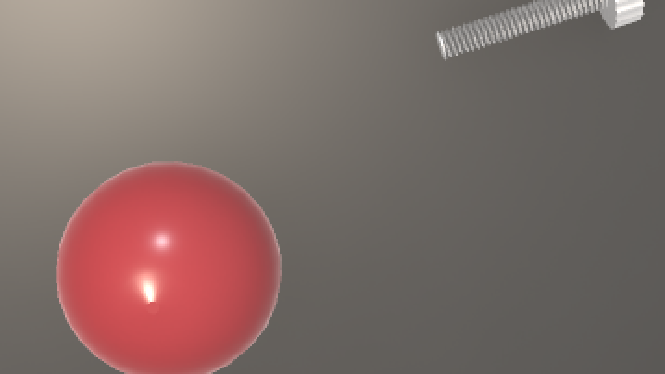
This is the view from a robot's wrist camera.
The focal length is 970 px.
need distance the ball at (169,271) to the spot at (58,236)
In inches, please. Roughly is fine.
It comes to 2 in.
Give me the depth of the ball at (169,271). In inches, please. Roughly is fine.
That's 7 in.
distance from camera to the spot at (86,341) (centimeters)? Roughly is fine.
Looks like 18 cm.
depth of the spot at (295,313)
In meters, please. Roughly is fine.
Estimated at 0.22 m.
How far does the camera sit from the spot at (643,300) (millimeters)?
216 mm from the camera.
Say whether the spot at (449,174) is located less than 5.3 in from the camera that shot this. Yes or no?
no
